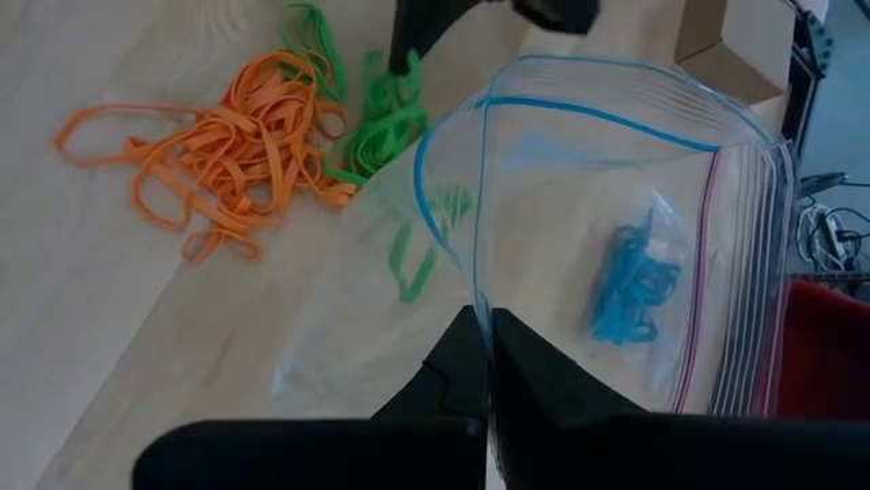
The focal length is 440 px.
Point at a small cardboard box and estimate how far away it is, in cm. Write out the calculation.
Location: (732, 53)
Edge pixels: (678, 42), (789, 55)
Size in the image = √((789 - 678)² + (55 - 42)²) = 112 px
True size ≈ 11.7 cm
Distance from the camera = focal length × true size / size in the image = 440 × 11.7 / 112 = 46.0 cm
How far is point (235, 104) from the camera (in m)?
0.264
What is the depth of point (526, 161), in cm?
37.0
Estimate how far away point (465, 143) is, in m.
0.346
